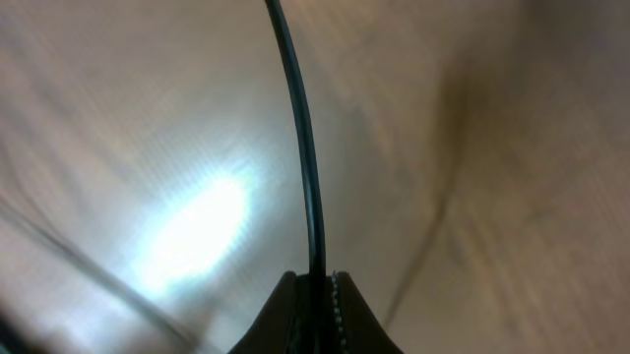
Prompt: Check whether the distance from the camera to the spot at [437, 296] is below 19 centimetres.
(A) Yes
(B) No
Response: (B) No

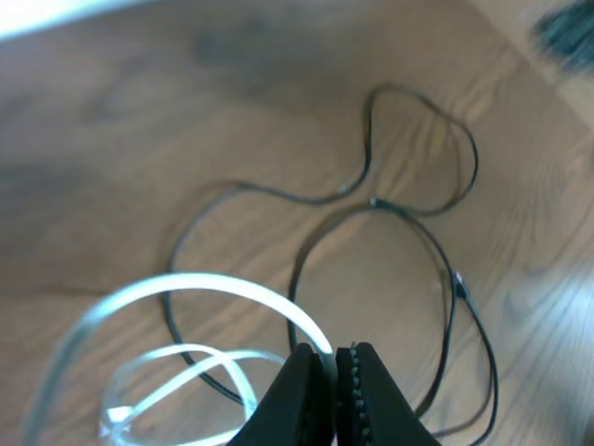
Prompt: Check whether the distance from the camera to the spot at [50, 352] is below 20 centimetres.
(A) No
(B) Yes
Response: (A) No

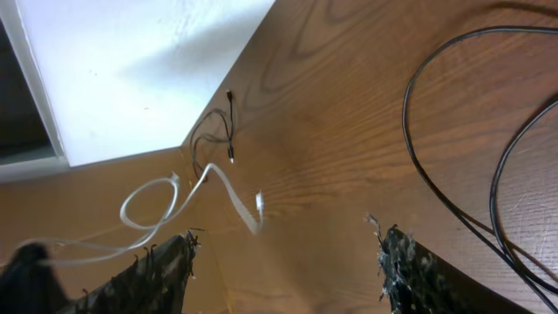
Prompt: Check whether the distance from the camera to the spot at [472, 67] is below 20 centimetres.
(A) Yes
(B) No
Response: (B) No

